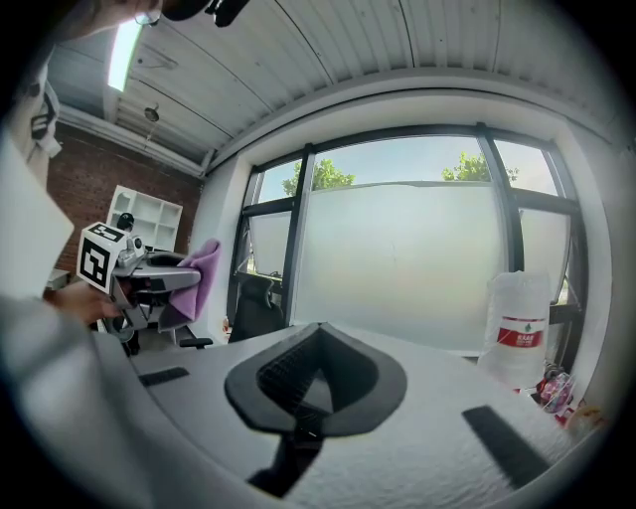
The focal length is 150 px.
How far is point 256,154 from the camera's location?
1597mm

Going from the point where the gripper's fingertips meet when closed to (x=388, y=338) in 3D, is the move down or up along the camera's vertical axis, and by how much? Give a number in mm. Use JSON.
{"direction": "down", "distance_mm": 553}

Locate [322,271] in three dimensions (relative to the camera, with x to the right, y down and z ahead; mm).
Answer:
(25, 161, 1252)

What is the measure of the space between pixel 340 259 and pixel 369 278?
0.270 m

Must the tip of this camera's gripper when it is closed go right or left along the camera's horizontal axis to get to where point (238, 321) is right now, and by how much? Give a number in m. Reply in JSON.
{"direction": "left", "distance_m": 0.598}

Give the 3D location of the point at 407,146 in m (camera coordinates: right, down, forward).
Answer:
(0.741, -0.891, 0.998)

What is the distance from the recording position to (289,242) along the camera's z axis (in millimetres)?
1334

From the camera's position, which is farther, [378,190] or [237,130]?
[237,130]

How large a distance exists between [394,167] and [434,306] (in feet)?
3.554

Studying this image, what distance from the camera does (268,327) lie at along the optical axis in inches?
32.46

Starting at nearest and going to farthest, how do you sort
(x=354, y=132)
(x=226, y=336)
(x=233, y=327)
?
(x=233, y=327)
(x=354, y=132)
(x=226, y=336)

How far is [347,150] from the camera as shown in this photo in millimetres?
1262

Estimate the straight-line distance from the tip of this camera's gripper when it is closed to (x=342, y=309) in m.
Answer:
1.114

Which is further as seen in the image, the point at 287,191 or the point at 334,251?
the point at 287,191

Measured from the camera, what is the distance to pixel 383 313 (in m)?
0.985

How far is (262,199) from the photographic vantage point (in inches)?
68.83

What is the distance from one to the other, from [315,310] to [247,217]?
1.407 metres

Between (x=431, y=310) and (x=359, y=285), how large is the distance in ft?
1.774

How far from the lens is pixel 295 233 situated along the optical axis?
4.306 ft

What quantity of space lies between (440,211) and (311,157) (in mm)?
1267

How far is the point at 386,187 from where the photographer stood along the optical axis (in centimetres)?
106.4

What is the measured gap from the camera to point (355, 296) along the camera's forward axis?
1098 millimetres

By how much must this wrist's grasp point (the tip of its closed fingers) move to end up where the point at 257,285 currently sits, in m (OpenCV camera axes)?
(-0.401, 0.166, 0.834)

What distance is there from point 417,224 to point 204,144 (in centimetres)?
297.8

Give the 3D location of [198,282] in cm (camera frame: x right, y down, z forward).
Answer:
(-18.6, 4.6, 19.1)

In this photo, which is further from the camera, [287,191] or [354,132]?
[287,191]

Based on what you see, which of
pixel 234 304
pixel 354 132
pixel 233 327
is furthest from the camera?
pixel 234 304
